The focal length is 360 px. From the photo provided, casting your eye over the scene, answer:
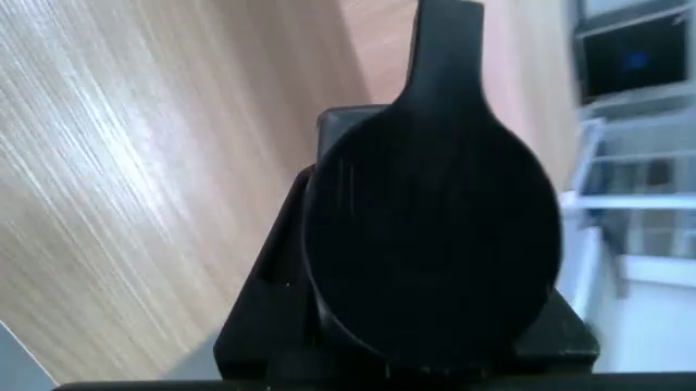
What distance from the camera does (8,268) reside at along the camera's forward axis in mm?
263

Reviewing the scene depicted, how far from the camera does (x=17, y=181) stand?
0.872 feet

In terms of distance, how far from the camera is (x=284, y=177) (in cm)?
43.5

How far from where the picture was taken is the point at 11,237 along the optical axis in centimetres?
26.3

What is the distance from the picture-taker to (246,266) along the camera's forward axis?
1.318 ft

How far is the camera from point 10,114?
262 millimetres

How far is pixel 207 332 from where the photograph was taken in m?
0.37

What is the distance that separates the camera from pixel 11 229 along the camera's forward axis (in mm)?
263

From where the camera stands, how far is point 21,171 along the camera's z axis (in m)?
0.27
